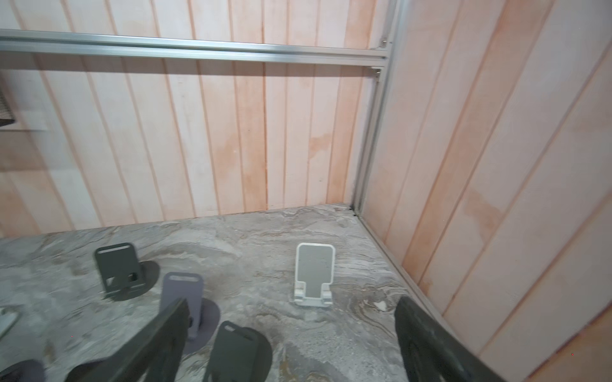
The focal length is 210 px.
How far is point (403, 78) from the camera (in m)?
0.477
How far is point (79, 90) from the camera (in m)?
0.430
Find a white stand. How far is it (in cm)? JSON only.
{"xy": [314, 275], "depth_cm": 37.4}
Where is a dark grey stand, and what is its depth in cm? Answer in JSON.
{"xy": [237, 350], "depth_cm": 26.8}
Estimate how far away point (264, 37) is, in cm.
45.5
